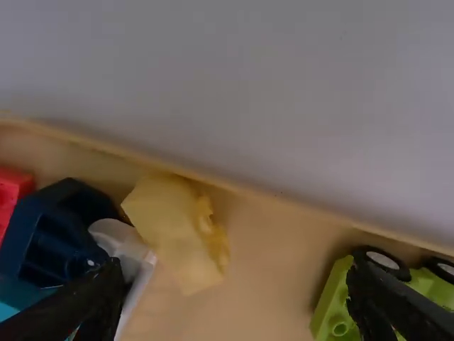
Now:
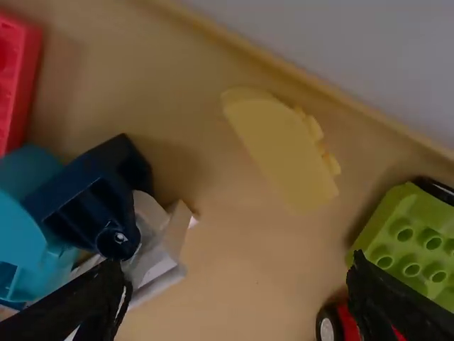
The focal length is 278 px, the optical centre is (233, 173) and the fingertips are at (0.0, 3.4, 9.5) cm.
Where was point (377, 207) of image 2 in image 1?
[328, 277]
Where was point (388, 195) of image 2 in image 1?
[334, 266]
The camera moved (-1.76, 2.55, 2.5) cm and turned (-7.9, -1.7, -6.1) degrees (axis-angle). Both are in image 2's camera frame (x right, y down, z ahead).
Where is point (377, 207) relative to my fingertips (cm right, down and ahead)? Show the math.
Same point in image 1: (328, 277)
Lens distortion: small
Without the rotation = (328, 277) rotated by (7.9, 1.7, 6.1) degrees = (324, 245)
Shift in x = 324 - 377 = -53 px
Pixels from centre = 324 - 233 = 91 px
Depth = (focal length * move right - pixels from centre * move ahead) / shift = (278 * (-1.76) - 91 * 2.5) / (-53) = (-489.28 - 227.5) / (-53) = -716.78 / (-53) = 13.5 cm
Right of the camera = (x - centre x) * depth / focal length = (377 - 233) * 13.5 / 278 = 7.0 cm
Down from the camera = (y - centre y) * depth / focal length = (207 - 173) * 13.5 / 278 = 1.7 cm
From the fingertips = (right, down, depth) - fingertips = (7.0, 1.7, 13.5) - (0.0, 3.4, 9.5) = (7.0, -1.7, 4.0) cm
Is that point where the fingertips would close? no
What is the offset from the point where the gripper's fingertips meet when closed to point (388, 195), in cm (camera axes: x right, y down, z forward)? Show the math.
Same point in image 1: (334, 266)
Lens distortion: small
Without the rotation = (334, 266) rotated by (7.9, 1.7, 6.1) degrees = (331, 236)
Shift in x = 331 - 388 = -57 px
Pixels from centre = 331 - 233 = 98 px
Depth = (focal length * move right - pixels from centre * move ahead) / shift = (278 * (-1.76) - 98 * 2.5) / (-57) = (-489.28 - 245) / (-57) = -734.28 / (-57) = 12.9 cm
Right of the camera = (x - centre x) * depth / focal length = (388 - 233) * 12.9 / 278 = 7.2 cm
Down from the camera = (y - centre y) * depth / focal length = (195 - 173) * 12.9 / 278 = 1.0 cm
From the fingertips = (right, down, depth) - fingertips = (7.2, 1.0, 12.9) - (0.0, 3.4, 9.5) = (7.2, -2.4, 3.4) cm
Is that point where the fingertips would close? no
